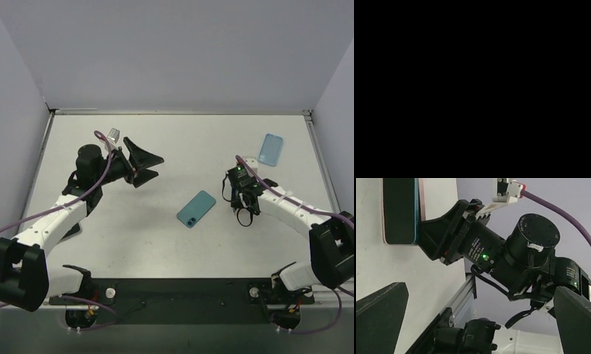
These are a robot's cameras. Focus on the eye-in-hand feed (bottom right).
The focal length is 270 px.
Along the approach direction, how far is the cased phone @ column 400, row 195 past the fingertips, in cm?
25.2 cm
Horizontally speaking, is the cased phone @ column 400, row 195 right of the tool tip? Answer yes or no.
no
